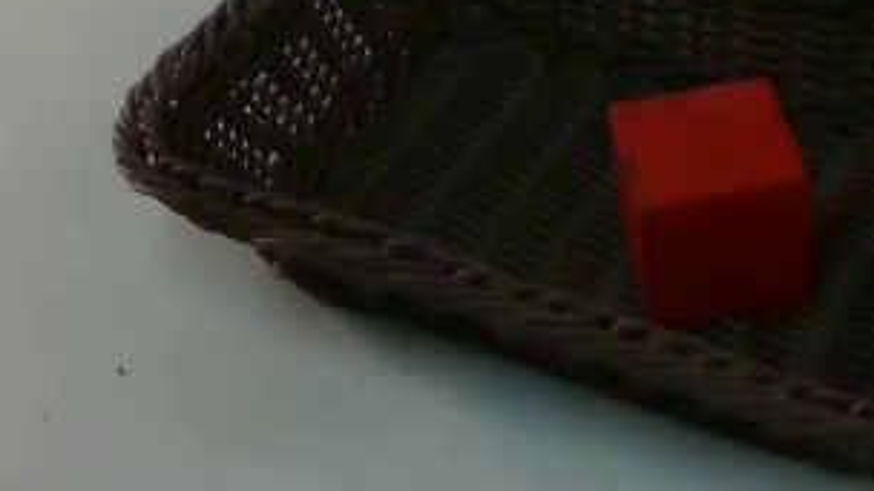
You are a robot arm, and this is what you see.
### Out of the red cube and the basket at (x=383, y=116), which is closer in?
The red cube is nearer.

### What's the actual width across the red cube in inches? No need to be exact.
I'd estimate 2 inches.

